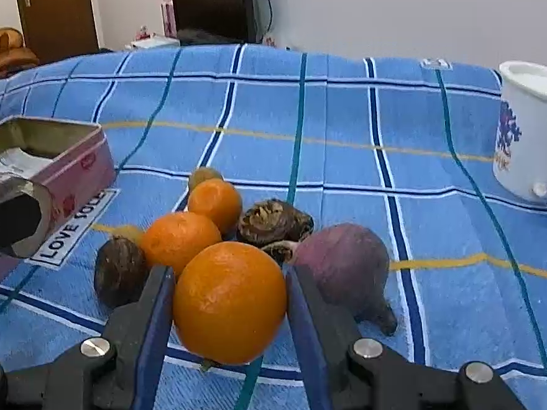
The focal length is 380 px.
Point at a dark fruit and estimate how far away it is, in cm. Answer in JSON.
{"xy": [121, 265], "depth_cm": 18.7}
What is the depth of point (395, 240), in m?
0.223
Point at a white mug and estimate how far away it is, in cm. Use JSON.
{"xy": [546, 109], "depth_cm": 20.4}
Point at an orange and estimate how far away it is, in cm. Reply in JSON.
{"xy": [228, 307], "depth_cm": 10.5}
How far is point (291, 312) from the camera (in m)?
0.107
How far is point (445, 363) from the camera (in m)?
0.141
